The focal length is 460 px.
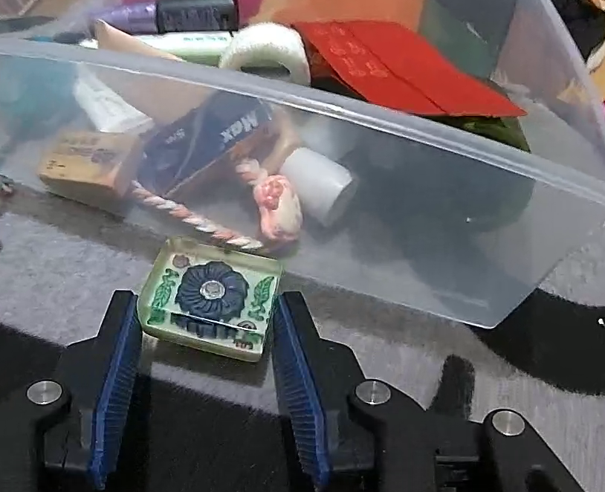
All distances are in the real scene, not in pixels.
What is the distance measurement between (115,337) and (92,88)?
0.065 m

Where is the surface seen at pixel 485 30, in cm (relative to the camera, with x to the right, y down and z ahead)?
(10.1, -10.6, 20.7)

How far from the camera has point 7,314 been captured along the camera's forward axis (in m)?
0.129

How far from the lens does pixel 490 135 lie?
129 millimetres

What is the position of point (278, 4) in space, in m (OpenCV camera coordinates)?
(-0.009, -0.130, 0.225)

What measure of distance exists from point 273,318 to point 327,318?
0.091 ft

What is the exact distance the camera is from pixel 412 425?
77 millimetres

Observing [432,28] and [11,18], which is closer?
[11,18]

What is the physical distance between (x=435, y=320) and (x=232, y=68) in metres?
0.121

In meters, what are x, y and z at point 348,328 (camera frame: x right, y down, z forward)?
(0.015, 0.026, 0.143)

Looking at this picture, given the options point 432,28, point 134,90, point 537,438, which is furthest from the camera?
point 432,28

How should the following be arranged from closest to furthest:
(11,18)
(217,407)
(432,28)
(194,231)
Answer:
(217,407)
(194,231)
(11,18)
(432,28)

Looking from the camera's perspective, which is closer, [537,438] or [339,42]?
[537,438]

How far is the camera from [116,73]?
100 mm

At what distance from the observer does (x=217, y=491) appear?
109 millimetres

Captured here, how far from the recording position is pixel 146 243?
0.504ft

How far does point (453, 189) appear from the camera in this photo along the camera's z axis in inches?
4.06

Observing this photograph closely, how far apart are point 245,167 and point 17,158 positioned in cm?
9.7

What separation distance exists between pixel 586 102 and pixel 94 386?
0.146 meters

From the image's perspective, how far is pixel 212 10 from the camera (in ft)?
0.695

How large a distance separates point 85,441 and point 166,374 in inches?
2.42

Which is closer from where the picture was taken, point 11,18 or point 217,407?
point 217,407

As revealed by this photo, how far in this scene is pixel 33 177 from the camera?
153mm
